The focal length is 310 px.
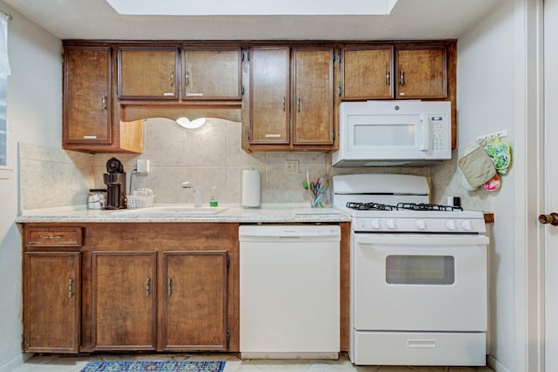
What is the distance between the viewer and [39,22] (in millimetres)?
1949

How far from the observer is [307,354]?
186cm

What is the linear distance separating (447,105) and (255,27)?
139 centimetres

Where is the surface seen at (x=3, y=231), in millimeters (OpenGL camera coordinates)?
(-1567, -257, -1751)

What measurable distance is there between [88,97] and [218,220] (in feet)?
4.42

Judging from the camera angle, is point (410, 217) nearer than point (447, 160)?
Yes

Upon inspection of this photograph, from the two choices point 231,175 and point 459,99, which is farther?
point 231,175

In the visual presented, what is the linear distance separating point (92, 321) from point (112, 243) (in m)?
0.48

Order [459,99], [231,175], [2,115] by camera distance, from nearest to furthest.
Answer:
[2,115]
[459,99]
[231,175]

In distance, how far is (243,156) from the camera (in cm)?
253

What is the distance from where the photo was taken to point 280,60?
2.17m

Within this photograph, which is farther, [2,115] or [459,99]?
[459,99]

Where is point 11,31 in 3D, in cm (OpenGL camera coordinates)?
(-156, 91, -180)

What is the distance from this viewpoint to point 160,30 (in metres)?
2.03

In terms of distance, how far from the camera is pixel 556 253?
148 centimetres

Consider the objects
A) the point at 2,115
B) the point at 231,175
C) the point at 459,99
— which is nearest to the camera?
the point at 2,115

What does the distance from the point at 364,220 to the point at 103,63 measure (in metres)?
2.08

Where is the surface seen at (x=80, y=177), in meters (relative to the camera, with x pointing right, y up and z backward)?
(-1.54, 0.06, -2.38)

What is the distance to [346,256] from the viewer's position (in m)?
1.86

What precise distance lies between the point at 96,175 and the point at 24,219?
772 mm

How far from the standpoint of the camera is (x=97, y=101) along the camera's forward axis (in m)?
2.20

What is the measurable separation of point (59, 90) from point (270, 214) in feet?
5.70

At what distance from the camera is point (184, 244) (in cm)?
187
